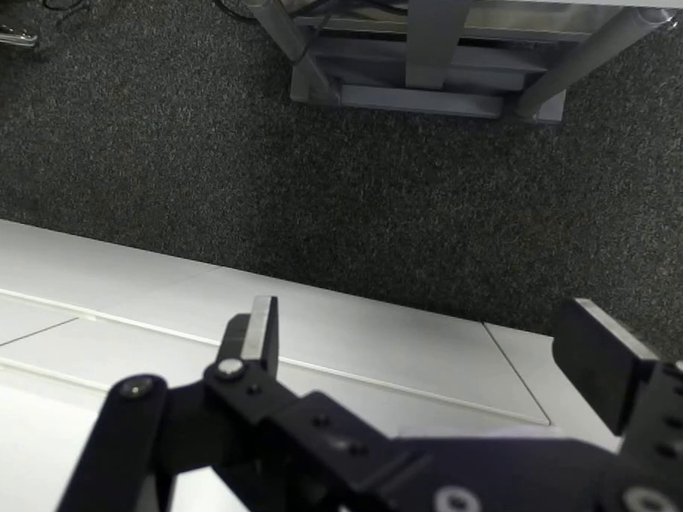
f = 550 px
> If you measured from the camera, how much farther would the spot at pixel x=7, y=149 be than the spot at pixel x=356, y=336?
~2 feet
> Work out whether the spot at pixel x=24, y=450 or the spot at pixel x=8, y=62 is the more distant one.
the spot at pixel x=8, y=62
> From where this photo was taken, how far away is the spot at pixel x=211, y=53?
~5 feet
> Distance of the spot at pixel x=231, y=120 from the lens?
~5 feet
